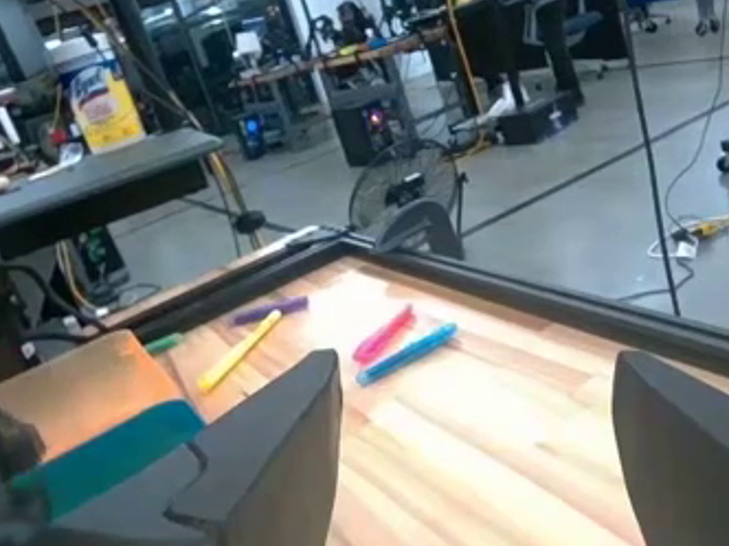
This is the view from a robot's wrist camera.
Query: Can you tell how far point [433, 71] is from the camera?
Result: Maybe 4.83 meters.
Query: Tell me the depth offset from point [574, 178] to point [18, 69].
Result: Close to -2.40 meters.
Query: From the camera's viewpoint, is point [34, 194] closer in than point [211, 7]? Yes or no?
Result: yes
